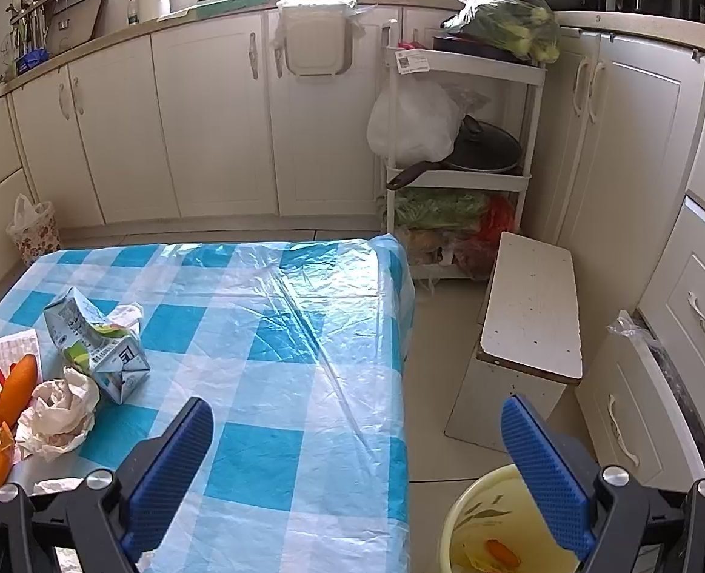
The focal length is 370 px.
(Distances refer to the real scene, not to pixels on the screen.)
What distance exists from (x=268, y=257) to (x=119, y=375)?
192mm

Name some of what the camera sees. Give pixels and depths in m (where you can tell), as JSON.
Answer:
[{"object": "peels", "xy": [3, 397]}, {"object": "white step stool", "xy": [530, 312], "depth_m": 0.563}, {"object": "shelf cart", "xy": [468, 180], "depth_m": 0.827}, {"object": "yellow bin", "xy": [497, 555], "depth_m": 0.424}]

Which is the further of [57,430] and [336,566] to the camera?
[57,430]

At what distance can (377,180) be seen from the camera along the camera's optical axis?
3.553 ft

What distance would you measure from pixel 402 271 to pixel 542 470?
0.35m

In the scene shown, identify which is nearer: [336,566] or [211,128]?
[336,566]

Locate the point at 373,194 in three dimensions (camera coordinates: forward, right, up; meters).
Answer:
(1.115, 0.062, 0.279)

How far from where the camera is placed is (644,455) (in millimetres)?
382

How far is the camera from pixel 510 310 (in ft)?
1.86

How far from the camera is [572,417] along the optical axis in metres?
0.65

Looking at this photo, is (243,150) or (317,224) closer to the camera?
(243,150)

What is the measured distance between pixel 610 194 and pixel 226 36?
3.367 ft

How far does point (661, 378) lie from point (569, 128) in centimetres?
57.8

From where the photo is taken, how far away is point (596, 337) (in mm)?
619

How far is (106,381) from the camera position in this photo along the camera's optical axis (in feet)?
0.73

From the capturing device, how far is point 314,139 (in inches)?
40.09

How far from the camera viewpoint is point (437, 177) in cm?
81.1

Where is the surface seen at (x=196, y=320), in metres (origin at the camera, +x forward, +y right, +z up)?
(0.311, -0.139, -0.029)
